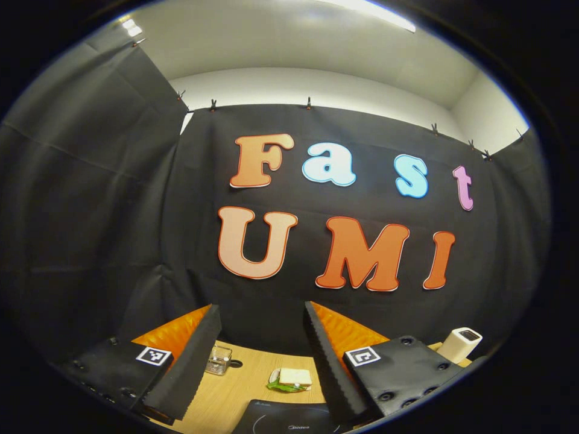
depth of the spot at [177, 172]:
83.0 cm
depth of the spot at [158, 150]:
70.4 cm
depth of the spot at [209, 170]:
86.6 cm
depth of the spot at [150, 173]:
67.1 cm
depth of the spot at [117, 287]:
45.3 cm
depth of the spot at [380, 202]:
74.5 cm
